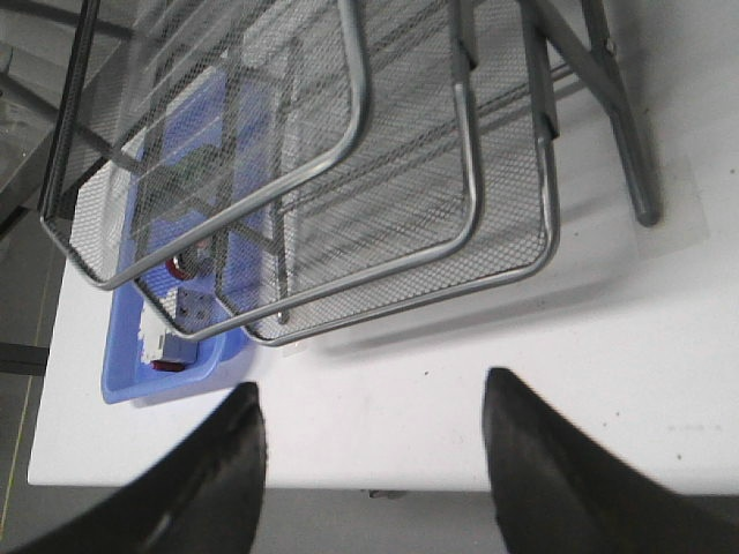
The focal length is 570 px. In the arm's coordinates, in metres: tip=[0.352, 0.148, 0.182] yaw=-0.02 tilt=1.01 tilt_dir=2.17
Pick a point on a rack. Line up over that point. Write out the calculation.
Rack: pixel (316, 166)
Spot straight below the gripper: (678, 458)
Error right in the image ≈ -0.046 m
Error up in the image ≈ 0.091 m
Image right, in the arm's axes = (cos(yaw), sin(yaw)) = (cos(-0.02), sin(-0.02)) = (1.000, -0.020)
Image up, in the arm's axes = (-sin(yaw), cos(yaw)) = (0.020, 1.000)
Move = error right * image right + error up * image up = -0.046 * (1.000, -0.020) + 0.091 * (0.020, 1.000) = (-0.044, 0.092) m
New position = tip + move = (0.352, 0.148) + (-0.044, 0.092) = (0.308, 0.240) m
Length of the move = sqrt((-0.044)^2 + 0.092^2) = 0.102 m
Lined up to begin with (within 0.02 m)? 0.102 >= 0.02, so no
